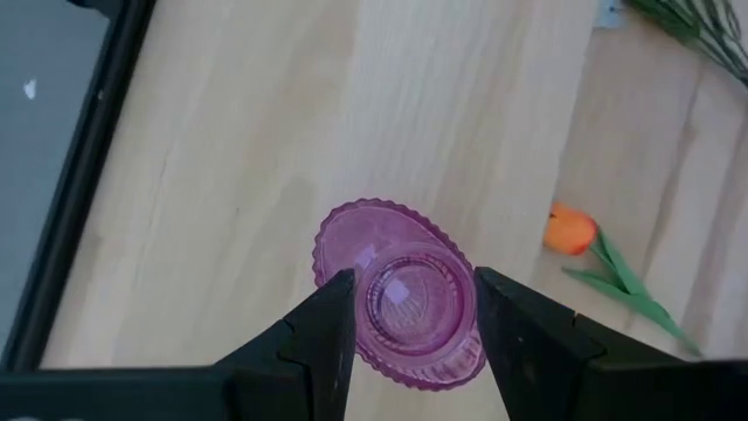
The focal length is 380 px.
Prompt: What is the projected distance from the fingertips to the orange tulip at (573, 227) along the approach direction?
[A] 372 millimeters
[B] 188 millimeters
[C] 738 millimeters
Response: B

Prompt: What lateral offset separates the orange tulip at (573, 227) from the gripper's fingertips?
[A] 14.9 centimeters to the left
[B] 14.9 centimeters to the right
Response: B

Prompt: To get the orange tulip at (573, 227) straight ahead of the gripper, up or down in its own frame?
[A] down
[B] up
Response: A

